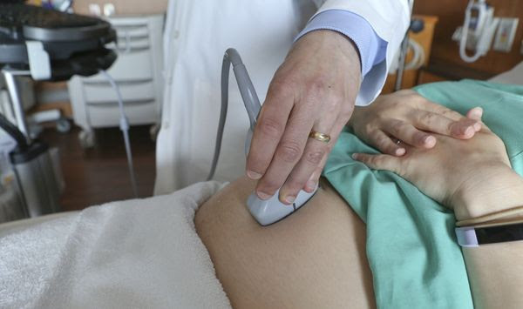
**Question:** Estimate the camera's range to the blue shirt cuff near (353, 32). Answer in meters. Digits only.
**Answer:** 0.521

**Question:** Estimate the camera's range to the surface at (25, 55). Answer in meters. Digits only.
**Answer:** 0.685

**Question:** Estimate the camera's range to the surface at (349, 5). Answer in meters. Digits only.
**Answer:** 0.548

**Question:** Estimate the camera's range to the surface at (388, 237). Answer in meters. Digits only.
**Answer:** 0.482

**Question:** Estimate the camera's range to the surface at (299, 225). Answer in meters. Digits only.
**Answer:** 0.521

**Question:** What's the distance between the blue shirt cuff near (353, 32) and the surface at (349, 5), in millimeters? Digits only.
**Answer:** 44

